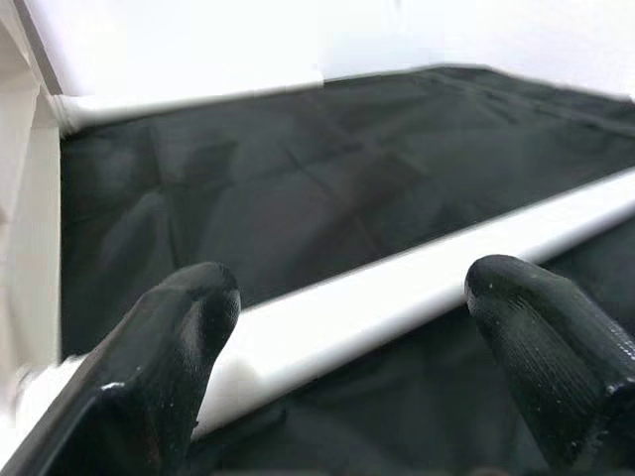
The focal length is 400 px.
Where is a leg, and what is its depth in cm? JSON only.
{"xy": [397, 297], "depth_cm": 17.7}
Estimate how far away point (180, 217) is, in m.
0.302
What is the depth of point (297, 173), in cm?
35.6
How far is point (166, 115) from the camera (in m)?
0.539
